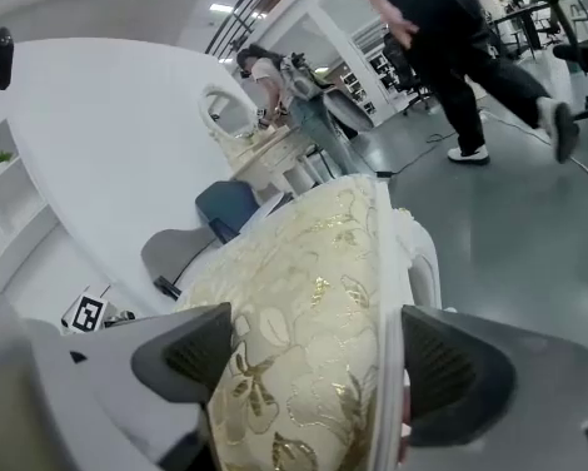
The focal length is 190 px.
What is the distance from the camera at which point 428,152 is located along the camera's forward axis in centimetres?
125.9

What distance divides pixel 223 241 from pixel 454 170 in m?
1.583

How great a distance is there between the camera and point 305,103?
1.156 metres

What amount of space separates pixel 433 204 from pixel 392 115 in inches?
118.81

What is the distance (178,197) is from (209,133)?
67.2 centimetres

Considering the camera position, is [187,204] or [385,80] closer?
[187,204]

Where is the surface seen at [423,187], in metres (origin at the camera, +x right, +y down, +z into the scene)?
(0.842, -0.305, 1.040)

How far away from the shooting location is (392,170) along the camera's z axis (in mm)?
1461

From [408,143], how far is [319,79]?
1.129 m

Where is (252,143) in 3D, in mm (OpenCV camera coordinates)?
(-419, -880, 1693)

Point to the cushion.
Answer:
(303,366)

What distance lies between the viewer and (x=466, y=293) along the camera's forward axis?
50.9 cm

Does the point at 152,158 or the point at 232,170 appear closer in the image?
the point at 152,158

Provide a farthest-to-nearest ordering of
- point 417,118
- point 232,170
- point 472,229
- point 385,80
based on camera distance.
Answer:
point 385,80
point 417,118
point 232,170
point 472,229

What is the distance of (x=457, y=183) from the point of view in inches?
33.35

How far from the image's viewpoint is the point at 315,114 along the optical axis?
119.8cm

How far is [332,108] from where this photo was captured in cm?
122.7

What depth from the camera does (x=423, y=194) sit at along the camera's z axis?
100.1 cm
